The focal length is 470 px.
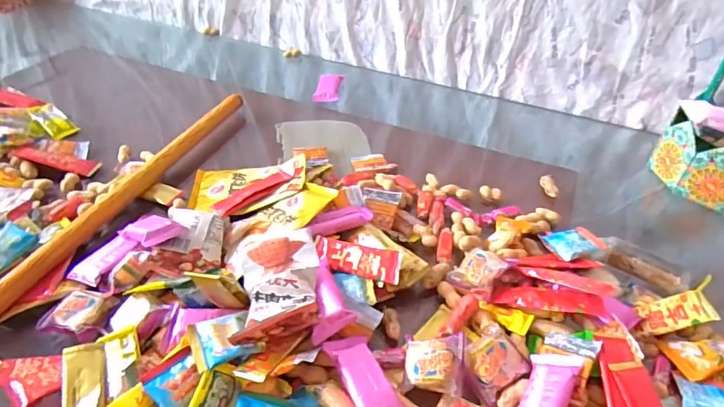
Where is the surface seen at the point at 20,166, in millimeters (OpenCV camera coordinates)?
(-450, -49, 633)

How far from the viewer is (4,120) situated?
26.38 inches

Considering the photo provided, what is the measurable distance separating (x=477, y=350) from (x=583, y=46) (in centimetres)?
54.1

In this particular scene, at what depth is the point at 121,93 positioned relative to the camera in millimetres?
1206

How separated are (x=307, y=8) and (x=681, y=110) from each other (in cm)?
63.2

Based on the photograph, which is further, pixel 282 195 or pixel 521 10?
pixel 521 10

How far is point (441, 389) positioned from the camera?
413 mm

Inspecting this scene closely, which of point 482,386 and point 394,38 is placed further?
point 394,38

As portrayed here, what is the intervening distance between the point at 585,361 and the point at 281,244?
301mm

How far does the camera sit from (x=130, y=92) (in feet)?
3.924

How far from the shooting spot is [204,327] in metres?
0.429

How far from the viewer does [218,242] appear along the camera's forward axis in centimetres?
52.2

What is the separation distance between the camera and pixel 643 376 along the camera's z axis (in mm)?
394

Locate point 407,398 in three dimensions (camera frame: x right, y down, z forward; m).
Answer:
(0.040, 0.172, 0.419)

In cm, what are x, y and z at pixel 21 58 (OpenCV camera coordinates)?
(-84.1, -35.8, 118.3)

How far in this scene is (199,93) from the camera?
1137 mm

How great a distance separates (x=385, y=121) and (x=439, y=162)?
138 millimetres

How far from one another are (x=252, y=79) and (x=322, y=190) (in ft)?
1.825

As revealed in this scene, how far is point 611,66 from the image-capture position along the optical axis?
2.411ft

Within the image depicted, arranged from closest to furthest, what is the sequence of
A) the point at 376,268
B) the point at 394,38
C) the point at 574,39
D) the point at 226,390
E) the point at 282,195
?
the point at 226,390 → the point at 376,268 → the point at 282,195 → the point at 574,39 → the point at 394,38

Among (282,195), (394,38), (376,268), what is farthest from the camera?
(394,38)

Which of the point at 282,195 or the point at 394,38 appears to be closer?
the point at 282,195

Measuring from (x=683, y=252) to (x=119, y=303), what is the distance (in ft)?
2.942
